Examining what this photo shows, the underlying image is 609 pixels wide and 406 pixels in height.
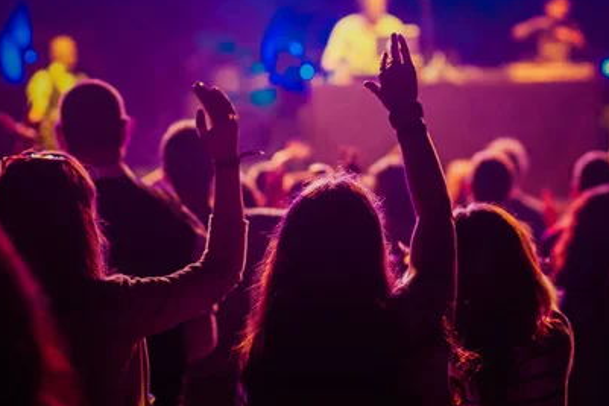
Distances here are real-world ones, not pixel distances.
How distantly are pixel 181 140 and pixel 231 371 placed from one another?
3.68 ft

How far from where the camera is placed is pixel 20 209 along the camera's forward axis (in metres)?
2.05

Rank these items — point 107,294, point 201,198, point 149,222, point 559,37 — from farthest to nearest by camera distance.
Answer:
point 559,37
point 201,198
point 149,222
point 107,294

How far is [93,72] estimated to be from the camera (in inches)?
519

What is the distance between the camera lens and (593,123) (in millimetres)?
8290

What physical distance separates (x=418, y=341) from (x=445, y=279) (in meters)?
0.18

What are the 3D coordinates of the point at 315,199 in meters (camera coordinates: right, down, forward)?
(0.03, -0.01, 2.01)

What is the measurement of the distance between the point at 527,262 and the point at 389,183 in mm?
1692

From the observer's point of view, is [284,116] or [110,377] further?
[284,116]

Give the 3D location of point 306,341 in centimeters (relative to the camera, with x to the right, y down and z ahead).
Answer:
(0, 33, 193)

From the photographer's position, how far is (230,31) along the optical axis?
14.0 meters

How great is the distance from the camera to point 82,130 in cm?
324

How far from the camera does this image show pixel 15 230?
6.71 ft

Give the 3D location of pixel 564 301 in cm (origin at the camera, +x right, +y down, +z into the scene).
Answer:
(124, 47, 375)

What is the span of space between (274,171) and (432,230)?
2.70m

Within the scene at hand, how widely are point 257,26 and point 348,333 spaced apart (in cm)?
1279

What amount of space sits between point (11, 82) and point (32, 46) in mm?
947

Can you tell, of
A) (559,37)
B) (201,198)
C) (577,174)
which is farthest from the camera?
(559,37)

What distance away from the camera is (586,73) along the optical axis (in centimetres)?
839

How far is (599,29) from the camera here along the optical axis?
44.9 feet

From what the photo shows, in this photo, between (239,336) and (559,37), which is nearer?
(239,336)

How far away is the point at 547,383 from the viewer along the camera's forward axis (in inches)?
92.1

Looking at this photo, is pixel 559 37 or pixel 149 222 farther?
pixel 559 37
